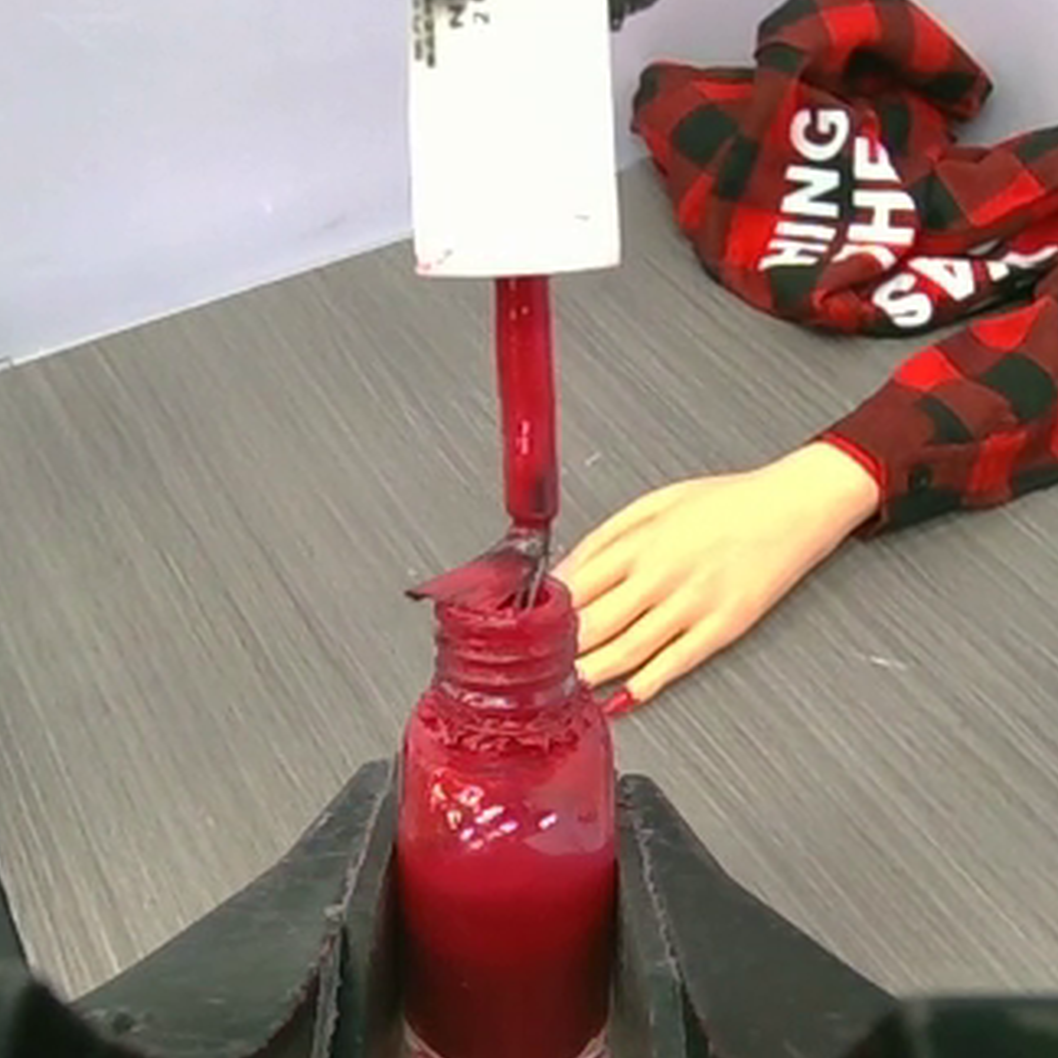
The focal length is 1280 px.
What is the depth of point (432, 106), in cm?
9.4
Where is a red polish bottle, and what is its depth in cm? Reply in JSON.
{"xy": [511, 759], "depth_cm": 10.9}
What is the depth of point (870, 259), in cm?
72.2
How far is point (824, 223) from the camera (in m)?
0.739
